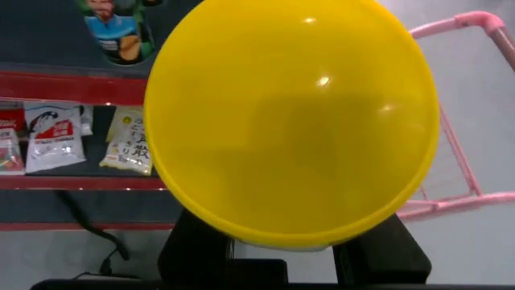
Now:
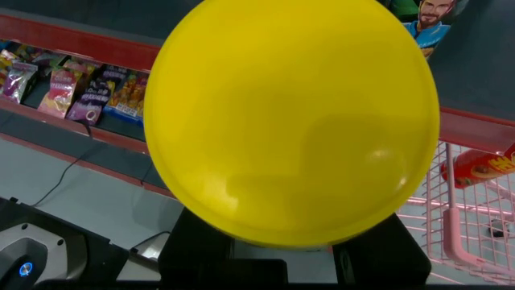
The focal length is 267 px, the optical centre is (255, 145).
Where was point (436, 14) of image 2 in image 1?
[105, 10]
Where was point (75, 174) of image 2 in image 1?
out of view
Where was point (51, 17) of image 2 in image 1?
out of view
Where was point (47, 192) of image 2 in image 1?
out of view
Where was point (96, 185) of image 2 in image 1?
out of view
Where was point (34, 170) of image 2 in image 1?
out of view
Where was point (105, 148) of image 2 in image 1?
out of view
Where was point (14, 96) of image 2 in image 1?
out of view
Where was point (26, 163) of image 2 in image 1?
out of view
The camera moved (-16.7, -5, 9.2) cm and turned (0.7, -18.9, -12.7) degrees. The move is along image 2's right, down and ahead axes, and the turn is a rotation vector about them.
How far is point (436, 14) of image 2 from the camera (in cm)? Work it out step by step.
Same point in image 1: (105, 10)
Lens distortion: small
Corrected for the turn = (105, 10) rotated by (-0.7, 18.9, 12.7) degrees = (234, 10)
Parallax in x = 234 - 436 = -202 px
Pixels from centre = 234 - 255 = -21 px
Depth = (focal length * move right - pixels from centre * move ahead) / parallax = (267 * (-16.7) - (-21) * 9.2) / (-202) = (-4458.9 - (-193.2)) / (-202) = -4265.7 / (-202) = 21.1 cm
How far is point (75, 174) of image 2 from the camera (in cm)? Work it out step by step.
Same point in image 1: out of view, so can't triangulate
Estimated depth ~ 130.5 cm
